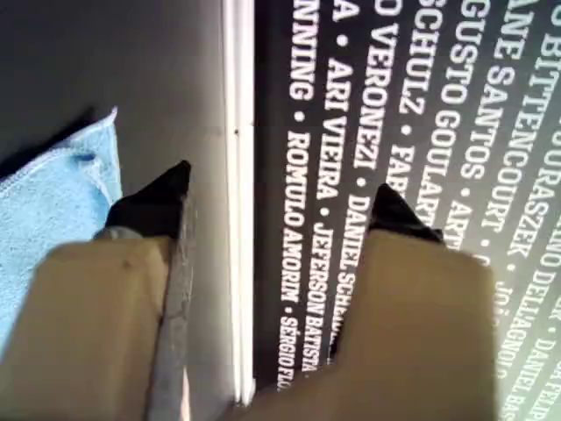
Tell me which of pixel (407, 166) and pixel (314, 22) is more distant from the lens. -> pixel (407, 166)
Can you tell how far pixel (390, 165) is from the camera? In cm, please. -> 58.0
Which one is closer to the lens, pixel (312, 241) or pixel (379, 74), in this image? -> pixel (379, 74)
Find the distance between pixel (327, 28) and the camera. In cm, please. -> 49.6
